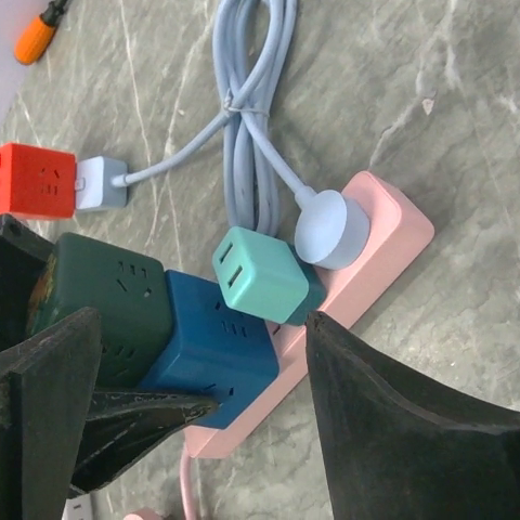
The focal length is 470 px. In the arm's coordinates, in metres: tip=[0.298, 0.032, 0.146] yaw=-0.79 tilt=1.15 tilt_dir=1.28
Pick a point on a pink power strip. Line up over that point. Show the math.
Pink power strip: at (355, 284)
Going straight down, the gripper lands at: (401, 305)
Error right in the picture ≈ -0.005 m
Error up in the picture ≈ 0.011 m
Picture right, in the arm's axes = (cos(yaw), sin(yaw)) = (cos(-0.79), sin(-0.79)) = (0.704, -0.710)
Picture up, in the arm's axes = (-sin(yaw), cos(yaw)) = (0.710, 0.704)
Move = error right × picture right + error up × picture up = -0.005 × (0.704, -0.710) + 0.011 × (0.710, 0.704) = (0.004, 0.011) m
Target = tip + move = (0.298, 0.032) + (0.004, 0.011) = (0.302, 0.043) m
Distance to move = √(0.004² + 0.011²) = 0.012 m
Lined up already (within 0.02 m)? 0.012 < 0.02, so yes
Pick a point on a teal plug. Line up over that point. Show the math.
Teal plug: at (263, 282)
Going straight down, the gripper lands at: (401, 305)
Error right in the picture ≈ -0.029 m
Error up in the picture ≈ 0.012 m
Picture right, in the arm's axes = (cos(yaw), sin(yaw)) = (cos(-0.79), sin(-0.79)) = (0.704, -0.710)
Picture up, in the arm's axes = (-sin(yaw), cos(yaw)) = (0.710, 0.704)
Move = error right × picture right + error up × picture up = -0.029 × (0.704, -0.710) + 0.012 × (0.710, 0.704) = (-0.012, 0.029) m
Target = tip + move = (0.298, 0.032) + (-0.012, 0.029) = (0.286, 0.061) m
Distance to move = √((-0.012)² + 0.029²) = 0.031 m
Lined up already (within 0.02 m)? 0.031 ≥ 0.02, so no
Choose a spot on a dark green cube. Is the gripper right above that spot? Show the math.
Dark green cube: at (101, 276)
Going straight down, the gripper lands at: (401, 305)
Error right in the picture ≈ -0.086 m
Error up in the picture ≈ 0.014 m
Picture right, in the arm's axes = (cos(yaw), sin(yaw)) = (cos(-0.79), sin(-0.79)) = (0.704, -0.710)
Picture up, in the arm's axes = (-sin(yaw), cos(yaw)) = (0.710, 0.704)
Move = error right × picture right + error up × picture up = -0.086 × (0.704, -0.710) + 0.014 × (0.710, 0.704) = (-0.051, 0.071) m
Target = tip + move = (0.298, 0.032) + (-0.051, 0.071) = (0.247, 0.103) m
Distance to move = √((-0.051)² + 0.071²) = 0.087 m
Lined up (within 0.02 m)? 0.087 ≥ 0.02, so no
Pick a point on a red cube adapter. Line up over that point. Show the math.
Red cube adapter: at (30, 170)
Going straight down, the gripper lands at: (401, 305)
Error right in the picture ≈ -0.301 m
Error up in the picture ≈ 0.111 m
Picture right, in the arm's axes = (cos(yaw), sin(yaw)) = (cos(-0.79), sin(-0.79)) = (0.704, -0.710)
Picture up, in the arm's axes = (-sin(yaw), cos(yaw)) = (0.710, 0.704)
Move = error right × picture right + error up × picture up = -0.301 × (0.704, -0.710) + 0.111 × (0.710, 0.704) = (-0.133, 0.292) m
Target = tip + move = (0.298, 0.032) + (-0.133, 0.292) = (0.165, 0.324) m
Distance to move = √((-0.133)² + 0.292²) = 0.321 m
Lined up already (within 0.02 m)? 0.321 ≥ 0.02, so no
